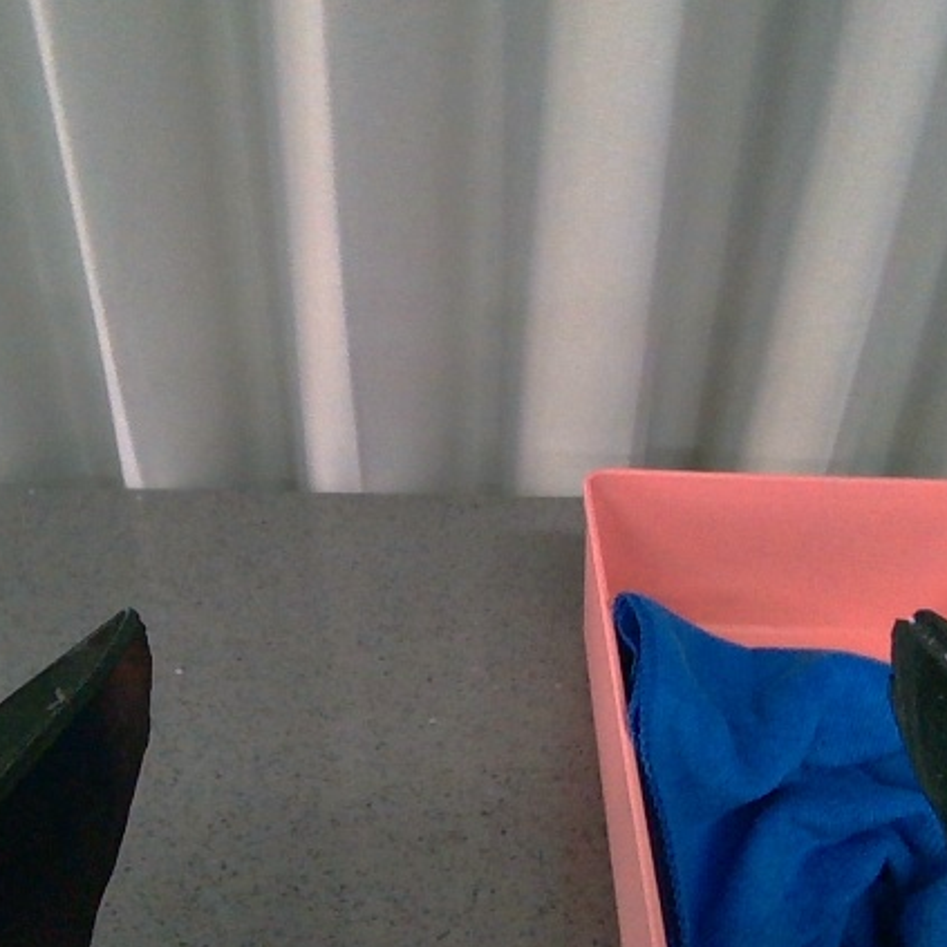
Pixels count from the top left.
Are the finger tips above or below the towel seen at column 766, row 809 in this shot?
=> above
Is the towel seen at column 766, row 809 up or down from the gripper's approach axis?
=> down
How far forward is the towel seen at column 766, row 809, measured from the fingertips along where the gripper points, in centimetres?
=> about 15.7 centimetres
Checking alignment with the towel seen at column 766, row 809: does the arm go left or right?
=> right
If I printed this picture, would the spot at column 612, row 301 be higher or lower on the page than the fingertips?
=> higher
